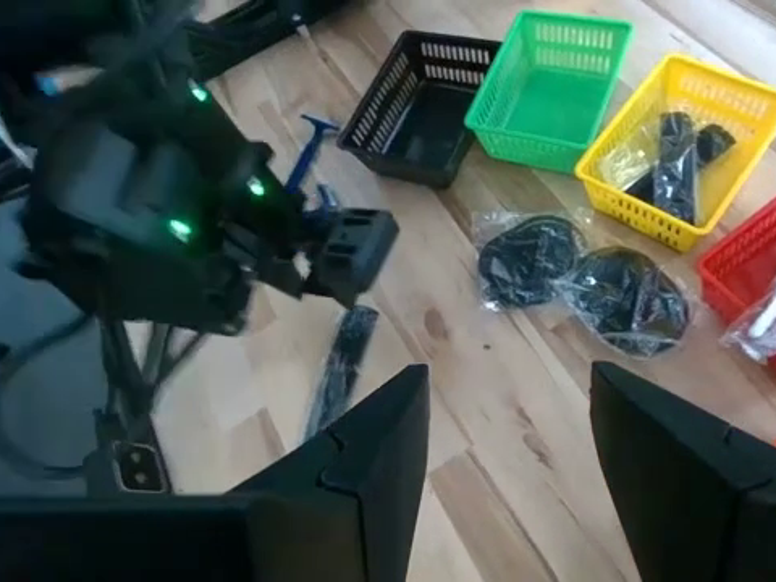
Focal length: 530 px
Q: How do I reposition the tool tip sideways and up or down so it's aimed at the yellow basket located at column 689, row 88, in centimeters?
A: 18.4 centimetres to the right and 6.3 centimetres up
Q: How far is the red basket located at column 739, row 265 beyond where the jaws currently end, along the gripper axis, in centimeters?
A: 29.7 centimetres
Q: What distance along the pointing axis separates the jaws from the yellow basket located at column 689, row 88, in centimeters?
A: 39.6 centimetres
Q: Tell me whether the red basket located at column 739, row 265 is left or right of the end effector.
A: right
